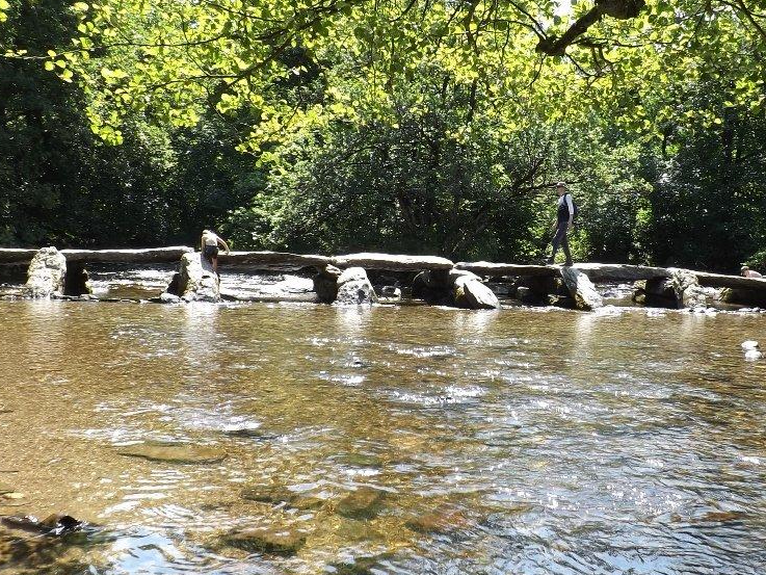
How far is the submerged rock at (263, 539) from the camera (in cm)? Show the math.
Opposite edges: (222, 540), (304, 542)
Real size ~ 37.4 cm
Size in pixels = sqrt((304 - 222)**2 + (542 - 540)**2) = 82 px
Focal length ~ 790 px
Depth = focal length * real size / size in pixels = 790 * 37.4 / 82 = 360.3 cm
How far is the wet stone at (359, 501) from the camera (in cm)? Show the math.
Opposite edges: (337, 503), (384, 503)
Real size ~ 24.2 cm
Size in pixels = 384 - 337 = 47 px
Depth = focal length * real size / size in pixels = 790 * 24.2 / 47 = 406.8 cm
